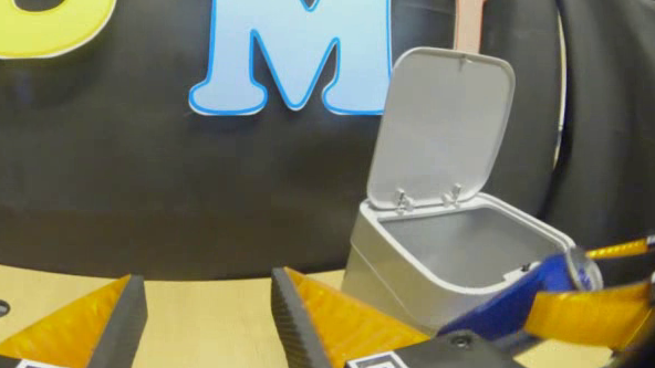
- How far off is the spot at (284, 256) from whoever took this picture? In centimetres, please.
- It's roughly 66.8 cm from the lens.
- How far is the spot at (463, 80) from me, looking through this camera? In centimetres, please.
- Looks like 42.4 cm.
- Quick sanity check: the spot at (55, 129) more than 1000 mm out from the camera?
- No.
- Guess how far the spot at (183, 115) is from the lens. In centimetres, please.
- Looks like 49.5 cm.
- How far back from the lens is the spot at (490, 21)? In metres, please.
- It's 0.670 m away.
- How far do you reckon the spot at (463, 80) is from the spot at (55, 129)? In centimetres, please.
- ~60.2 cm
